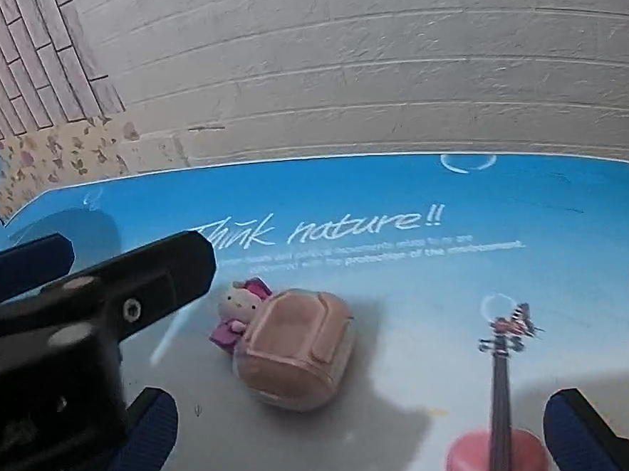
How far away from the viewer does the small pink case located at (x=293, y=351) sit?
5.9 inches.
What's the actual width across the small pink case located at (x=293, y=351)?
1.5 inches.
